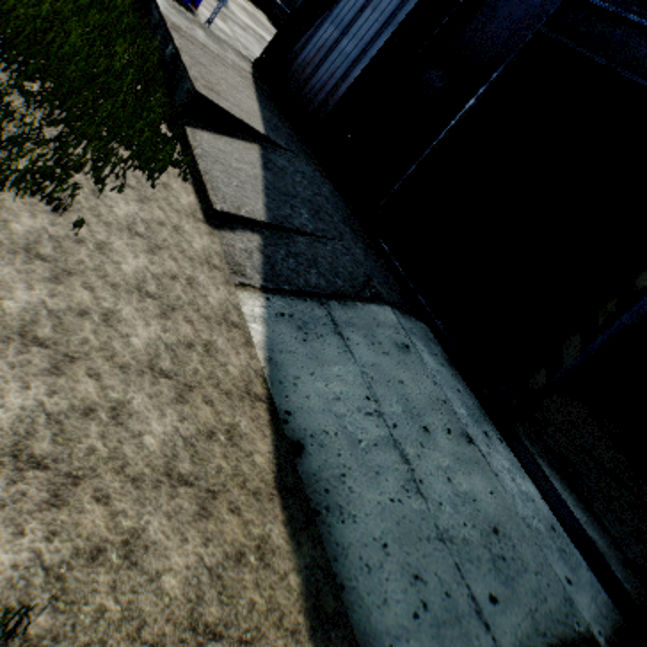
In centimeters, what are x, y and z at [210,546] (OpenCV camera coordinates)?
(-72, 143, 395)

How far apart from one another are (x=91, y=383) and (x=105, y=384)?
0.35ft

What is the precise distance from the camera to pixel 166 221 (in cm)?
679

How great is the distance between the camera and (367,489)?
17.3 ft

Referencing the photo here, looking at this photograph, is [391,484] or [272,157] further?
[272,157]

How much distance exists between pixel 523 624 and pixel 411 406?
2280mm

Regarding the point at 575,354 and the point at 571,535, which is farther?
the point at 575,354

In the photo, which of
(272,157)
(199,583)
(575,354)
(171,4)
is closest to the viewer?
(199,583)

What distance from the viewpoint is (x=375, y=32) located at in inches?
478

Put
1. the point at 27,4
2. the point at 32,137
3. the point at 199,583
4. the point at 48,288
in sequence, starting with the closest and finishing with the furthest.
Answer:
the point at 199,583
the point at 48,288
the point at 32,137
the point at 27,4

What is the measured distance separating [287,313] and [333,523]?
2.64 m

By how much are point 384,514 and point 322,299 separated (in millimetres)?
2976

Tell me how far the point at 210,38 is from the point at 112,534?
532 inches

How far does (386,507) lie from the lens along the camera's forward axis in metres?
5.20

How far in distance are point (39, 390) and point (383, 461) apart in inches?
122

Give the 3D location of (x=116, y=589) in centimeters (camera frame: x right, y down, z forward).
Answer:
(-111, 142, 334)

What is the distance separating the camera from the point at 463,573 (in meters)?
4.99

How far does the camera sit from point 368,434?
5.79 metres

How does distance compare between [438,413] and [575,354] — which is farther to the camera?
[575,354]

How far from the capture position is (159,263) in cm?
600

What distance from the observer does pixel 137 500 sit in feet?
12.6

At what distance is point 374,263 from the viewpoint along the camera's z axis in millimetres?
8876

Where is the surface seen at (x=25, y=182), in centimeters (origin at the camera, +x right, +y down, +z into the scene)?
(-265, -129, 515)
